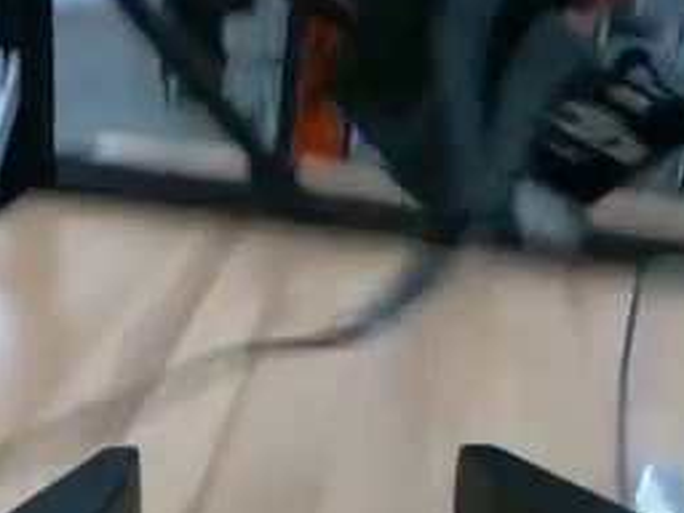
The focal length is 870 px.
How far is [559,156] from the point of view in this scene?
30.2 centimetres

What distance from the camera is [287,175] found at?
0.671 m

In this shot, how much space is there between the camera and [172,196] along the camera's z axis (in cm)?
68.3

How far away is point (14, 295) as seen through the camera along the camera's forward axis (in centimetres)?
51.2

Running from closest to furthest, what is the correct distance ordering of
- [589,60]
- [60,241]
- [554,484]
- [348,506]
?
[554,484] < [589,60] < [348,506] < [60,241]

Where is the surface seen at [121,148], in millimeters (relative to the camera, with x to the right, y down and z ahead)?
(-196, -96, 750)

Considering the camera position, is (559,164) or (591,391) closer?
(559,164)

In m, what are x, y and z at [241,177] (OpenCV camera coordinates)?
(-0.083, -0.063, 0.701)

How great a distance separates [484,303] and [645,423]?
14.7 centimetres

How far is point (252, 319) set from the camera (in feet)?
1.715

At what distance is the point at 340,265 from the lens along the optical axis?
0.617 m

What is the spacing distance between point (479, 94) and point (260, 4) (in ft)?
0.230

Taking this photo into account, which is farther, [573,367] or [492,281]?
[492,281]

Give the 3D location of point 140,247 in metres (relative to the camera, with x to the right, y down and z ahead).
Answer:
(-0.146, -0.007, 0.611)

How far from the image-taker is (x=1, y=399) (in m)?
0.403

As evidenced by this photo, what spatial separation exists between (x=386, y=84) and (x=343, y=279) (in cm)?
33.2

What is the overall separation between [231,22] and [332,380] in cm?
25.3

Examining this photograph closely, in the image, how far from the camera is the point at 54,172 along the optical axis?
68.9 centimetres

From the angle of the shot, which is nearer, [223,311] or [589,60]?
[589,60]

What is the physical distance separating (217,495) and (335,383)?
121 mm

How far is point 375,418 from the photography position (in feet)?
1.435

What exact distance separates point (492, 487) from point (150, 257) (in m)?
0.519

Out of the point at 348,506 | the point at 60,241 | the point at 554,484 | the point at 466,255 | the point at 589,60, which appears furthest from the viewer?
the point at 466,255
